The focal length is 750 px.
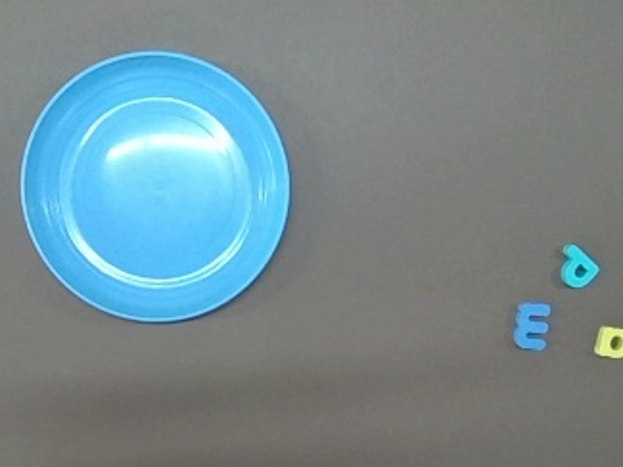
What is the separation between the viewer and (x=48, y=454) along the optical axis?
0.56 m

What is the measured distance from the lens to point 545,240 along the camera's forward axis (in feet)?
1.97

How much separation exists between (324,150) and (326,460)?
9.63 inches

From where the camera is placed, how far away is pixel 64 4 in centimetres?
55.5

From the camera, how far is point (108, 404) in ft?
1.85

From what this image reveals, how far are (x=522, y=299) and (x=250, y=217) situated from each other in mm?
224

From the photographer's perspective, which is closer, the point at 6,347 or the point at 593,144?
the point at 6,347

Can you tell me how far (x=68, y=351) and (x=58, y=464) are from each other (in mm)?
92

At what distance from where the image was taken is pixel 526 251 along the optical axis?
23.62 inches

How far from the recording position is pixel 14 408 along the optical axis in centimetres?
55.6

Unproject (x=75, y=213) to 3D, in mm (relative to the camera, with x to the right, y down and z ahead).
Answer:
(-179, -15, 550)

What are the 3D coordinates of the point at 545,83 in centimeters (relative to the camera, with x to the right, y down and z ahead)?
(17.5, -11.3, 59.8)

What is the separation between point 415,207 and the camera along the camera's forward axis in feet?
1.93

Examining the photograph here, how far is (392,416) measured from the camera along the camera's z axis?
1.938ft

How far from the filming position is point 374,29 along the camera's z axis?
1.909ft

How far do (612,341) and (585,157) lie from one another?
0.15 meters

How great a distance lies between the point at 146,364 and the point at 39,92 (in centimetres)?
22.3

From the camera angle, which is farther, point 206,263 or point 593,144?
point 593,144

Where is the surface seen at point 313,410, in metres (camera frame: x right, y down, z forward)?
(0.001, 0.141, 0.583)

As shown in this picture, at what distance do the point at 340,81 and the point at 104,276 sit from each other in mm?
232
